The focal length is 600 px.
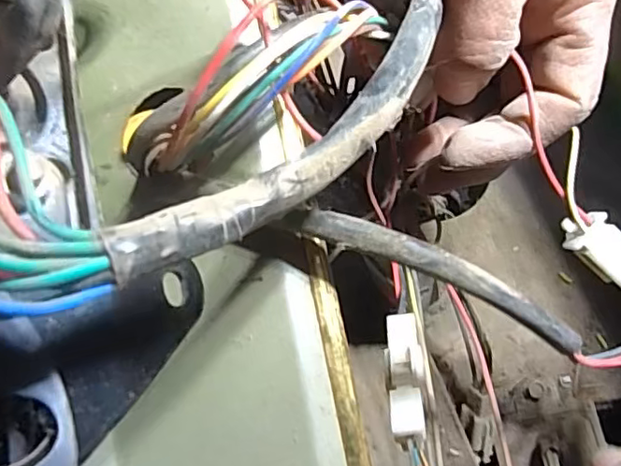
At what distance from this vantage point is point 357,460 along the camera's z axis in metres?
0.161

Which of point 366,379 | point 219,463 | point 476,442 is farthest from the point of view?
point 366,379

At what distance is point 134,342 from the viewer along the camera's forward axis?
5.07 inches

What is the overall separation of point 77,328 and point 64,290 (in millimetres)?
29

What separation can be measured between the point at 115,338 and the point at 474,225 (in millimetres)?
239

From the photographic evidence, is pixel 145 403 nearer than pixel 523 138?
Yes

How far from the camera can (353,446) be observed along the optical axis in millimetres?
162

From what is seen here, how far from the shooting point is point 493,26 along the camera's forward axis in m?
0.164

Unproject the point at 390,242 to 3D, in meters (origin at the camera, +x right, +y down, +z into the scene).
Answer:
(0.021, 0.003, 0.156)

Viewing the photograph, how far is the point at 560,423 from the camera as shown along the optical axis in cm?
28.2

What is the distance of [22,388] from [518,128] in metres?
0.159

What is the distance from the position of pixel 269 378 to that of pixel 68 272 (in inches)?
3.20

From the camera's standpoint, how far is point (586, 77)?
0.610 ft

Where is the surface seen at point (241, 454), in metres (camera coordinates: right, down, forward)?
(-0.018, 0.059, 0.163)

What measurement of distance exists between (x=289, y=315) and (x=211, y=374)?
0.026m

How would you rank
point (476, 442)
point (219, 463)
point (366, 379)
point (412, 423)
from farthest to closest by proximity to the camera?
point (366, 379)
point (476, 442)
point (412, 423)
point (219, 463)

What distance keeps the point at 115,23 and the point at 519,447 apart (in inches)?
9.88

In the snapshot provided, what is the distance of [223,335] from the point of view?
0.168 metres

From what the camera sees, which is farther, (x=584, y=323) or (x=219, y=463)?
(x=584, y=323)

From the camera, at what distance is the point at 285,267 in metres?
0.168

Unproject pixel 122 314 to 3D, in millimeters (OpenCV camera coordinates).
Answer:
(-38, 17, 129)

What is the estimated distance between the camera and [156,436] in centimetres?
16.8

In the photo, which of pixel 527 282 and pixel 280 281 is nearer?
pixel 280 281
